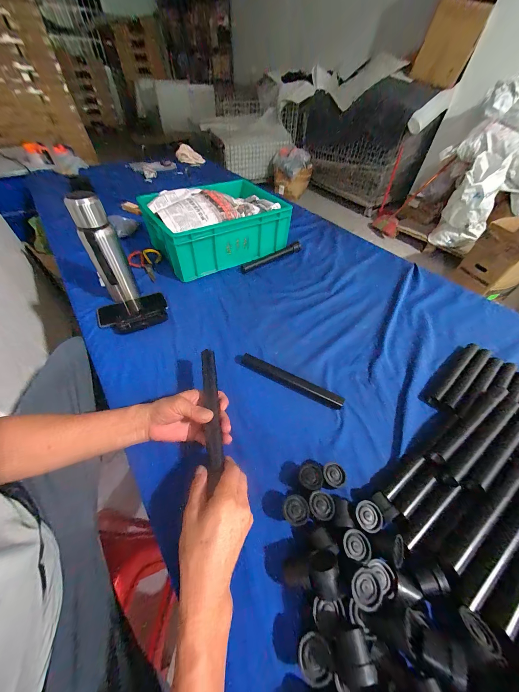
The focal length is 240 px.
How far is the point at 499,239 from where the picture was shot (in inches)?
59.72

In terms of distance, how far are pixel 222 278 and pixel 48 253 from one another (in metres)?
0.910

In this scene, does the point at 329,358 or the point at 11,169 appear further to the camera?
the point at 11,169

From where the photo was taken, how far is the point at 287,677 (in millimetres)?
248

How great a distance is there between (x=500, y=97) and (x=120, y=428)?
9.821 ft

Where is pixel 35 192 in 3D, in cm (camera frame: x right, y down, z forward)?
(-110.1, -75.2, 115.8)

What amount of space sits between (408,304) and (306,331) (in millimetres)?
322

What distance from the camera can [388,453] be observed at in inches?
16.08

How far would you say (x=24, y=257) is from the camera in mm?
1165

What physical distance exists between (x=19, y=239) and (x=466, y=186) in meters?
2.761

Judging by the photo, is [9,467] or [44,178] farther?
[44,178]

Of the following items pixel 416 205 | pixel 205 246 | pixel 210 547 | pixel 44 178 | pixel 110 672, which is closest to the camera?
pixel 210 547

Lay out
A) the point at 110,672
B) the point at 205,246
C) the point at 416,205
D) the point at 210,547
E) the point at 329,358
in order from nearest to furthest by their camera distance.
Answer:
the point at 210,547 < the point at 110,672 < the point at 329,358 < the point at 205,246 < the point at 416,205

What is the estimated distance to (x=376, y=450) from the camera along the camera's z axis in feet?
1.356

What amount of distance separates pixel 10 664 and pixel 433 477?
524 millimetres

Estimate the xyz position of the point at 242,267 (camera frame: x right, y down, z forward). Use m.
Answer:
(-0.053, -0.248, 0.743)

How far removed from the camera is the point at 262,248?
76.1cm

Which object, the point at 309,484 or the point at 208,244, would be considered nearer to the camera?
the point at 309,484

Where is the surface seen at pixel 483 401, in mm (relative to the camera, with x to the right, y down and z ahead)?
(424, 105, 446)

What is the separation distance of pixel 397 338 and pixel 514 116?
7.698 feet

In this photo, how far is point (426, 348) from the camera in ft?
1.833

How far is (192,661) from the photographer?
210 millimetres

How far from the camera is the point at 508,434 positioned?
0.399m
